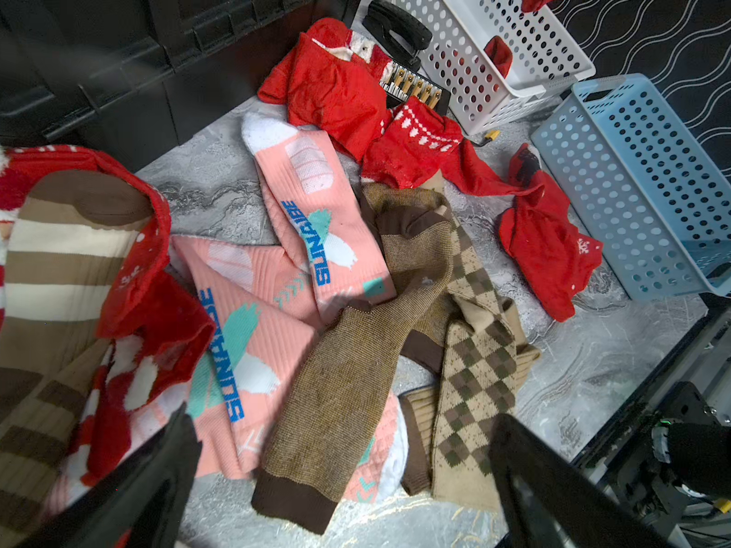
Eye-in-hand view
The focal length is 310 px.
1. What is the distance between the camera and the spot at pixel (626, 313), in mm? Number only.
441
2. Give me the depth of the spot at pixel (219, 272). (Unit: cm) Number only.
22.6
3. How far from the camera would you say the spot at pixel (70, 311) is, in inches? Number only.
8.0
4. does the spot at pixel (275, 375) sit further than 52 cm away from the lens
no
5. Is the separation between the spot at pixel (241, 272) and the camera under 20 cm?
no
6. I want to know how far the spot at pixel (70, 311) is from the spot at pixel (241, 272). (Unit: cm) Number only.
11.8
